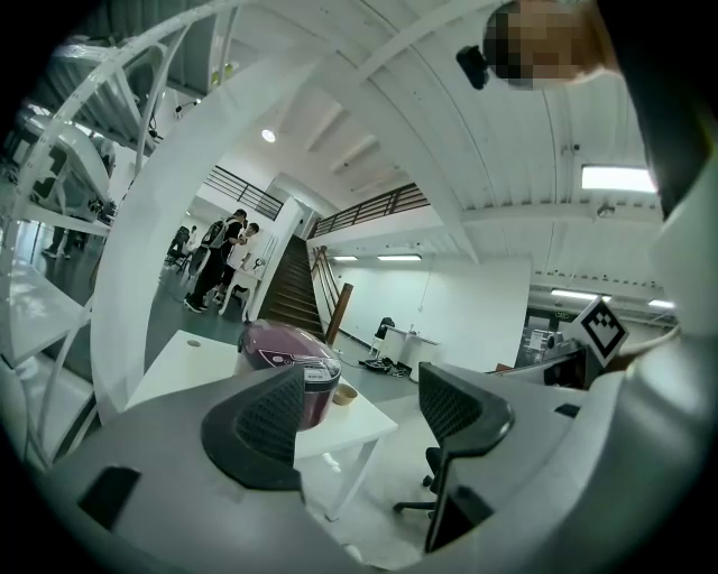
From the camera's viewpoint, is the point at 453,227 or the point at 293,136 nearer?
the point at 453,227

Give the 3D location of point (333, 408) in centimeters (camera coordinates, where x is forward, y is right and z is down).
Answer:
(53.7, -11.2, 46.3)

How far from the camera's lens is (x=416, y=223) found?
2.684 m

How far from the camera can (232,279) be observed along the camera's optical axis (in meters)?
2.244

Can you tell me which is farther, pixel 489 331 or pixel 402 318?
pixel 402 318

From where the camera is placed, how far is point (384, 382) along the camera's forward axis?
216.4 centimetres

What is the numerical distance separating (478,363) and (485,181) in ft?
8.806

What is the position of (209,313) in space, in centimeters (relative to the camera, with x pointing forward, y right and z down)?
(201.5, -234.8, 44.5)

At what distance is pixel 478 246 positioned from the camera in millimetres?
2659

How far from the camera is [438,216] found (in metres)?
2.376

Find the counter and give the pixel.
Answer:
[180,357]

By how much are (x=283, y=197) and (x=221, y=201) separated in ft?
8.387

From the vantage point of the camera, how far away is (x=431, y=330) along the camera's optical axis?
3.140 metres

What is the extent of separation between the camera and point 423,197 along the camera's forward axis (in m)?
3.023

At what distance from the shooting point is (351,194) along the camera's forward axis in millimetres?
7706

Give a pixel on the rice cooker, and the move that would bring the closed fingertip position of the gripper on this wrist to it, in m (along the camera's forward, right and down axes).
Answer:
(281, 348), offset (0.247, -0.202, 0.097)

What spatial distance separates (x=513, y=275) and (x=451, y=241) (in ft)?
4.207

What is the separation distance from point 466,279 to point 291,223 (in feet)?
11.001

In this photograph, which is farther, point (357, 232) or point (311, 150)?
point (311, 150)
